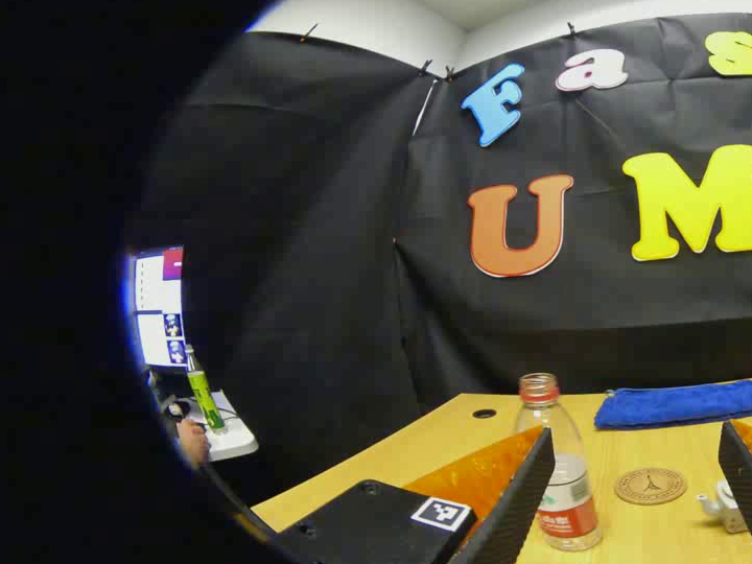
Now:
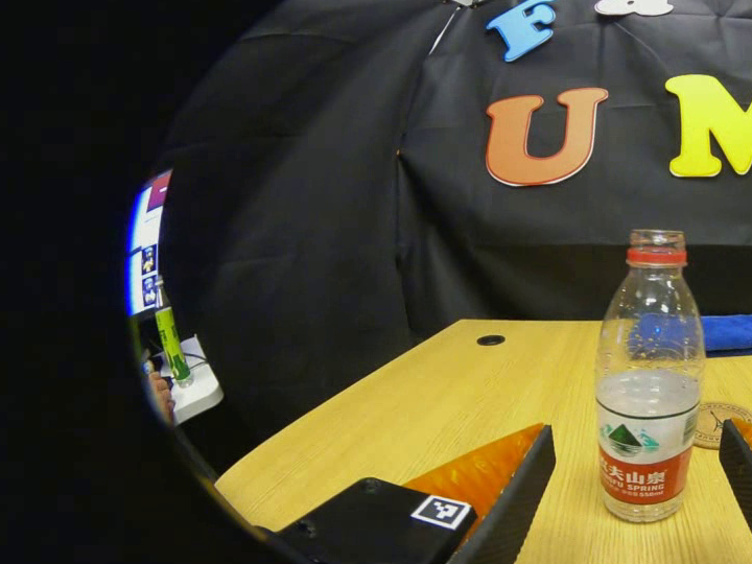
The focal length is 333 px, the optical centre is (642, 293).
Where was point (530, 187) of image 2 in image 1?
[511, 278]
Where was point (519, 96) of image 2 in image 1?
[495, 185]
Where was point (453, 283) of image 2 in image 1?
[454, 363]
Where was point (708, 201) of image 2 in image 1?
[669, 280]
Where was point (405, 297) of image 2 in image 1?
[412, 374]
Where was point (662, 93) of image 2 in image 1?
[621, 176]
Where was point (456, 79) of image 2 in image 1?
[439, 165]
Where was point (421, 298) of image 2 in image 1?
[427, 375]
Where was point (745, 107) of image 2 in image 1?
[698, 181]
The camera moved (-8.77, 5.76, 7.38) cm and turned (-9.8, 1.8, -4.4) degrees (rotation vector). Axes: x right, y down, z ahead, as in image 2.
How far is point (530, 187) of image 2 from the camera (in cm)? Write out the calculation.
Same point in image 1: (511, 278)
Lens distortion: too large to triangulate
Estimated depth ~ 63.9 cm
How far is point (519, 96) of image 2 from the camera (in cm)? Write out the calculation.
Same point in image 1: (495, 185)
Lens distortion: too large to triangulate
Estimated depth ~ 61.3 cm
